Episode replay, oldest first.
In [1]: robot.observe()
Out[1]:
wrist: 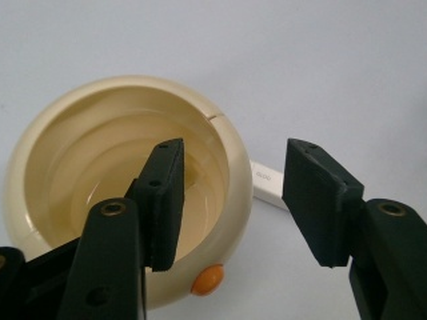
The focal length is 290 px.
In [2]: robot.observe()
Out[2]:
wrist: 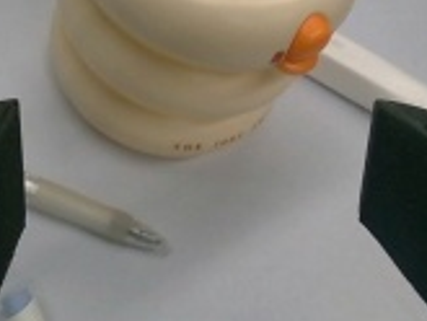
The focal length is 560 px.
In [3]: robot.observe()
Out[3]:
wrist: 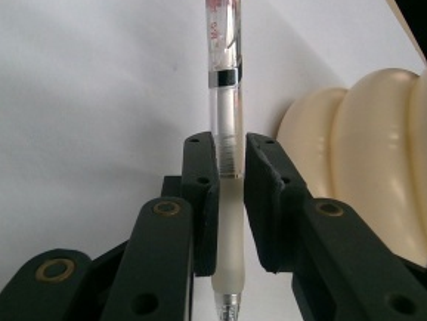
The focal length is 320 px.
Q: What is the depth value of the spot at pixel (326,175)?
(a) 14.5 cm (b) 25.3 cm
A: a
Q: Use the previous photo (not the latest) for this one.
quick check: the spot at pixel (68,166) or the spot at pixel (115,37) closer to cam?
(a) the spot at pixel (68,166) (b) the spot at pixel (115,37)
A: b
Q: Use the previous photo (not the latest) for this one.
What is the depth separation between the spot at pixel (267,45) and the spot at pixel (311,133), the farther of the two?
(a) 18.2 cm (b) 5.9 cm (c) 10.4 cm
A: c
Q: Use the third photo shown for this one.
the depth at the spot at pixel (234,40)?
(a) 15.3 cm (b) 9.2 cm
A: b
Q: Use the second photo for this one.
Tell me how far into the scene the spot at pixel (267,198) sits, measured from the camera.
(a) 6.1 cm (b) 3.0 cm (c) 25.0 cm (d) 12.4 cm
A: c
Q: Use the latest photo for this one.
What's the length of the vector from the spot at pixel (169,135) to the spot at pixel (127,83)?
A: 2.5 cm
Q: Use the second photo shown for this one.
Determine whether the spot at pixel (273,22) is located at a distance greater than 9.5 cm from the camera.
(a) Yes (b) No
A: a
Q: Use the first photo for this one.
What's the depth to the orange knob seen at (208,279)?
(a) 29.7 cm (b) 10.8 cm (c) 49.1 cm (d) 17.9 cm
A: b
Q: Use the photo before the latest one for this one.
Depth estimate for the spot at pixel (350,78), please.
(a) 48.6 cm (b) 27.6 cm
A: b
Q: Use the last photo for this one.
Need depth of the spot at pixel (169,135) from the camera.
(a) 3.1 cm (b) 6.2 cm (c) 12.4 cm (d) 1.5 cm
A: c
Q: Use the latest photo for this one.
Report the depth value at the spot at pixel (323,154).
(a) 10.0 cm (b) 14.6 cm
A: b
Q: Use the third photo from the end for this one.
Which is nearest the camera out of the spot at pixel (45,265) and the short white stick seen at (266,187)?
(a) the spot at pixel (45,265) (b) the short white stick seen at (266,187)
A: a
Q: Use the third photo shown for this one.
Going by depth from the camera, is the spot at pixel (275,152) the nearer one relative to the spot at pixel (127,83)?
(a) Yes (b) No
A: a
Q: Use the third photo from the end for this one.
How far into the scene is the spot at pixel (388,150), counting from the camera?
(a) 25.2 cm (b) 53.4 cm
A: a
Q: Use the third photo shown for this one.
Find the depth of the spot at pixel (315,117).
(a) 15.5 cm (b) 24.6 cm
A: a
